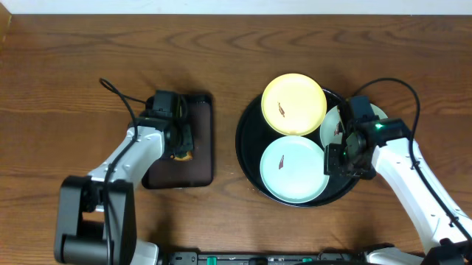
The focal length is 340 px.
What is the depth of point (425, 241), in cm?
44.8
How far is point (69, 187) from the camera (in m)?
0.450
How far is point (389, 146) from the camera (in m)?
0.530
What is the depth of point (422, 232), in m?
0.456
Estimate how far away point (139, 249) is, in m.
0.597
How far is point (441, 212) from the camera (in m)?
0.442
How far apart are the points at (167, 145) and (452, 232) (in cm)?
48.7
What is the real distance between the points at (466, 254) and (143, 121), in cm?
55.9
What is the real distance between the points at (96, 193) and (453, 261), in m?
0.466
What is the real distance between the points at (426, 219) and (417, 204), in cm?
2.5
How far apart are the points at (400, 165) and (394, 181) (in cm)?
2.8
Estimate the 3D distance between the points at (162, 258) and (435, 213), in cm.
51.5
